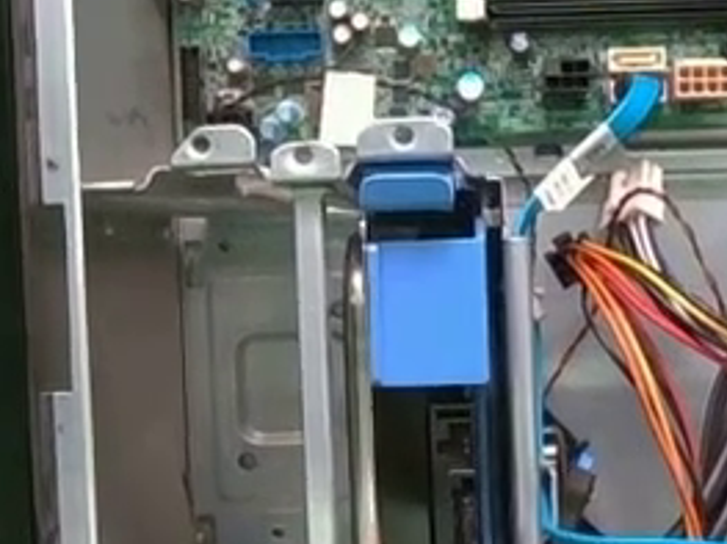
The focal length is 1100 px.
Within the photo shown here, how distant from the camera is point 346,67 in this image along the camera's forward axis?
1.128 ft

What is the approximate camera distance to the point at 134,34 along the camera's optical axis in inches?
12.26

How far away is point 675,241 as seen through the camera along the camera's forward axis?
1.130 feet

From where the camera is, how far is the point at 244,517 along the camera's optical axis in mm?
365

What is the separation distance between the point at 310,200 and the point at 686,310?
116 mm

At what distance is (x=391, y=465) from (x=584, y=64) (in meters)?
0.168

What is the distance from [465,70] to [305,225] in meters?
0.150

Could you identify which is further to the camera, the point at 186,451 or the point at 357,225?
the point at 186,451

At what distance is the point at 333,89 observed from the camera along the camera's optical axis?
11.59 inches

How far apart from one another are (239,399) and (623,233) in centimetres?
13.6

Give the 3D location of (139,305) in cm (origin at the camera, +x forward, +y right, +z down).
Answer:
(31.8, -6.2, 0.9)

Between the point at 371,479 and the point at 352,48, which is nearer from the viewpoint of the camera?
the point at 371,479

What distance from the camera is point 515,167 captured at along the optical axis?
348mm

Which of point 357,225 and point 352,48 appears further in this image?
point 352,48

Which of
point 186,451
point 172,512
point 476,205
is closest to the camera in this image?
point 476,205

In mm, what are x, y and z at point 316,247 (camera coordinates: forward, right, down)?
(205, -8, -5)

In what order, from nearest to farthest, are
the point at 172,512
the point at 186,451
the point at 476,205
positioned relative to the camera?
the point at 476,205
the point at 172,512
the point at 186,451

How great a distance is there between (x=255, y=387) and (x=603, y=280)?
131 mm

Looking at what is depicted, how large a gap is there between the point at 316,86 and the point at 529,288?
15.3 cm

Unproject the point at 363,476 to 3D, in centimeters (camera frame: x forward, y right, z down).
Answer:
(20.9, 0.0, 3.9)

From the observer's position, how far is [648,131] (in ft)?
1.125

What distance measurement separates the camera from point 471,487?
205mm

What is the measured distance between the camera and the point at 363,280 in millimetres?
207
